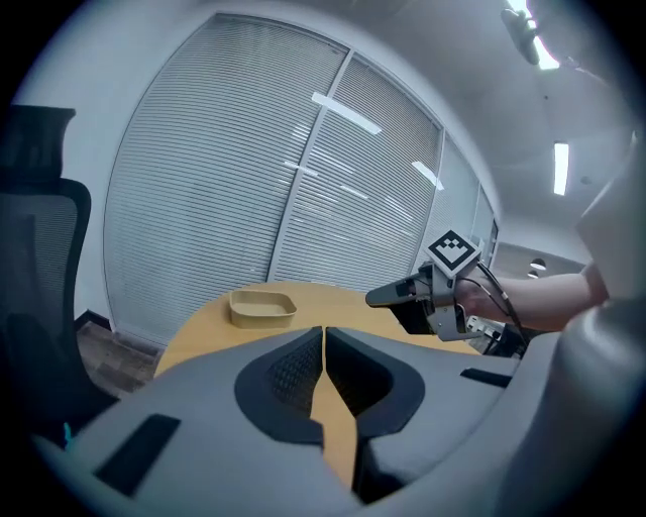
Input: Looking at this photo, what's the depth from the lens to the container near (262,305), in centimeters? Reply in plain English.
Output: The container near (262,305) sits 46.6 cm from the camera.
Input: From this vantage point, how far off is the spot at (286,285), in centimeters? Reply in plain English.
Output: The distance from the camera to the spot at (286,285) is 70.2 cm.
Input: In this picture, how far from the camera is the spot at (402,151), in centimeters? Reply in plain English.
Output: The image puts the spot at (402,151) at a depth of 98.8 cm.
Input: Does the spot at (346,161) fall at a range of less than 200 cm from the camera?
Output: Yes
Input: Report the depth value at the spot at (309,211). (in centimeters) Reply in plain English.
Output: The distance between the lens and the spot at (309,211) is 86.5 cm.
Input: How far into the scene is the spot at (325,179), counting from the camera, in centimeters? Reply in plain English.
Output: From where the picture was taken, the spot at (325,179) is about 84.9 cm away.
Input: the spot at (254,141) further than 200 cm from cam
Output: No
